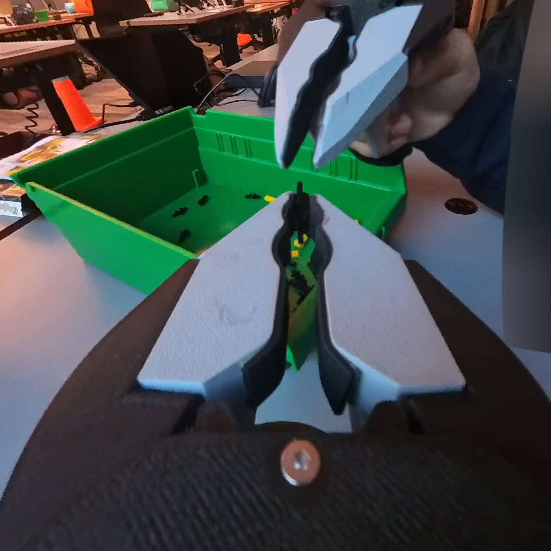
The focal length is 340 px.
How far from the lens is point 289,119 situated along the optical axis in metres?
0.137

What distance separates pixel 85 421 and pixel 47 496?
0.035ft

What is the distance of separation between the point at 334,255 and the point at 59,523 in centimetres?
7.3

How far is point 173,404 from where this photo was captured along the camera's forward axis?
6.7cm

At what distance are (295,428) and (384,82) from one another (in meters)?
0.200

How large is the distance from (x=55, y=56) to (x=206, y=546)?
224.9 cm

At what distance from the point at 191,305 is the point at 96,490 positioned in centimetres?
3.8

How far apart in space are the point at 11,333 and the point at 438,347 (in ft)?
1.158

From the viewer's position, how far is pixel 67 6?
4.212 metres

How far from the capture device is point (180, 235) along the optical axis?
381 millimetres

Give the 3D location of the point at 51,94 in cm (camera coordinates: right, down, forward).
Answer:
(-128.5, -106.8, 193.4)

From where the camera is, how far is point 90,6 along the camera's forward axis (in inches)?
164.79

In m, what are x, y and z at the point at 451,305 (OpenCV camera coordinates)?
(0.043, 0.007, 0.079)

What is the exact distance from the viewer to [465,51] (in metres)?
0.179

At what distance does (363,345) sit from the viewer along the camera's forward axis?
7.3 cm

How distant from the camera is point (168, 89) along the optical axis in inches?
29.68

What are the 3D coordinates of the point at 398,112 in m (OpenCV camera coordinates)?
(0.079, -0.104, 0.193)

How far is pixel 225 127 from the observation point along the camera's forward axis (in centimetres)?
39.5
